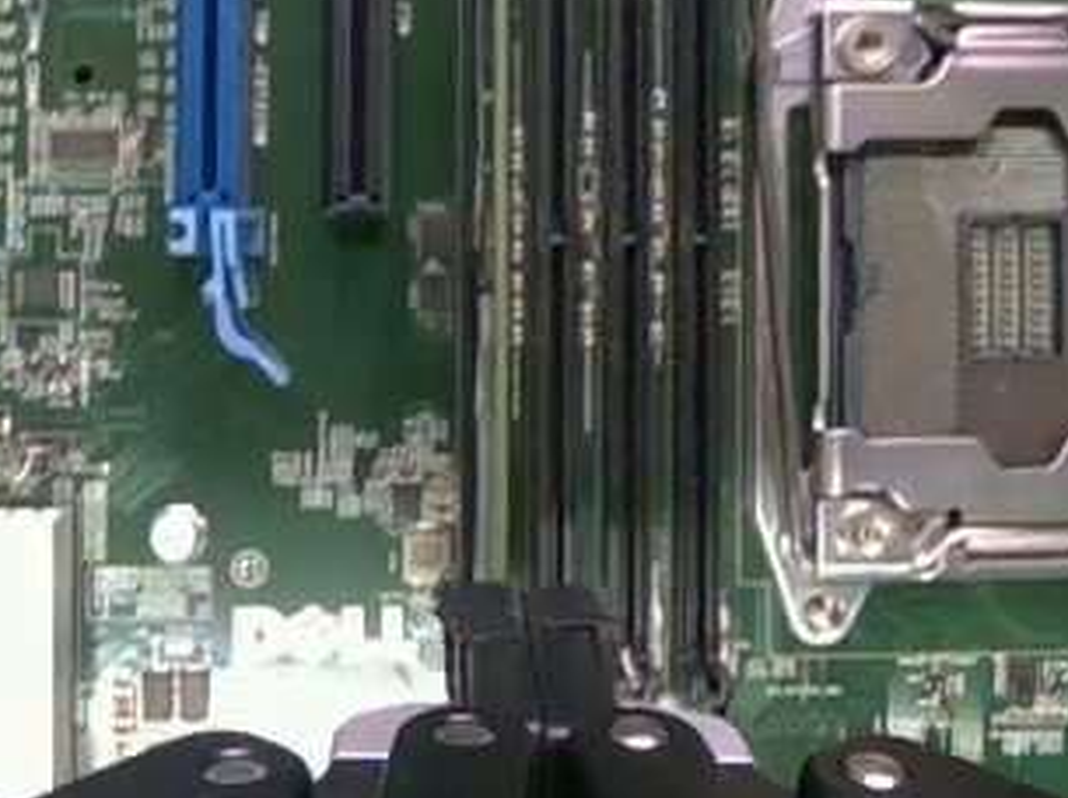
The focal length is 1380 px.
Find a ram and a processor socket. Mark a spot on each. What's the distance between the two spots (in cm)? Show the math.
Ram: at (491, 54), depth ≈ 20.1 cm
Processor socket: at (1013, 285), depth ≈ 20.1 cm
Gap in the image plane ≈ 8.3 cm
Depth gap = 20.1 - 20.1 = 0.0 cm
Total distance = √(gap in the image plane² + depth gap²) = √(8.3² + 0.0²) = 8.3 cm
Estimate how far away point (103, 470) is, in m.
0.198
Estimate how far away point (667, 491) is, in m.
0.199
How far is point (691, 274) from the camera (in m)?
0.200
